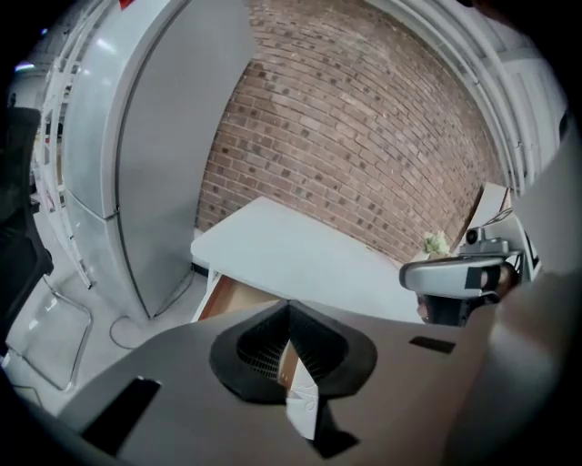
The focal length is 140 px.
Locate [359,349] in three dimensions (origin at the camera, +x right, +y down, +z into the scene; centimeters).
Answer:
(3.0, 4.8, 4.4)

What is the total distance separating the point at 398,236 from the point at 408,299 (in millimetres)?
584

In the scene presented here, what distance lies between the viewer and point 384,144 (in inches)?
24.05

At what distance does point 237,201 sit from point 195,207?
25.2cm

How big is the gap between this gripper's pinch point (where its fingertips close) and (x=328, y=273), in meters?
0.28

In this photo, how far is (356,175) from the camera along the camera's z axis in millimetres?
697

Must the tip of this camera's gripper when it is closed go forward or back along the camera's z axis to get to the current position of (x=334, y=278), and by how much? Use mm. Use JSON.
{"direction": "forward", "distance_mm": 243}

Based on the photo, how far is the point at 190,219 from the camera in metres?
0.70

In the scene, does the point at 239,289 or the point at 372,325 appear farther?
the point at 239,289

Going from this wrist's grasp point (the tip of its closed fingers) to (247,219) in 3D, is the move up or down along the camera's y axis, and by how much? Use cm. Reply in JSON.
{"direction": "up", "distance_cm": 10.0}

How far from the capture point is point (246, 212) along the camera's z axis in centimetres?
47.6

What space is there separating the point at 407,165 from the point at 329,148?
525 mm

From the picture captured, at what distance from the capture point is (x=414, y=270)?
0.10 metres

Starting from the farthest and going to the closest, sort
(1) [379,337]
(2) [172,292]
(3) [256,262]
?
(2) [172,292] → (3) [256,262] → (1) [379,337]

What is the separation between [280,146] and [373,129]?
0.53 meters

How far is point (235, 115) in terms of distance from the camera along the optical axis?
571 millimetres

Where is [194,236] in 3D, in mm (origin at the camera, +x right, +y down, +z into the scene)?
(-645, 13, 830)

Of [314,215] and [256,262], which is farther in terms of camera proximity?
[314,215]

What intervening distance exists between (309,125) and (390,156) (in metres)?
0.50

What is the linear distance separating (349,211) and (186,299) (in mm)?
1196

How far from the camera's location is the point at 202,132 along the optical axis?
463mm

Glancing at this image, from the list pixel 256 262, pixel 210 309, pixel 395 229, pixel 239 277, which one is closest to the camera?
pixel 239 277

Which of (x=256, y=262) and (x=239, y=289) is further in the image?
(x=239, y=289)

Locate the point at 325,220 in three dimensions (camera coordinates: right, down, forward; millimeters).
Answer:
(218, -82, 816)

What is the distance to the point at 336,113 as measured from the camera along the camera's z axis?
1.842ft

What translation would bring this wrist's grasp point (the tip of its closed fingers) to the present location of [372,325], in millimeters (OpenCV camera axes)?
(36, -5, -52)

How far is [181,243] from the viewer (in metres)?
0.68
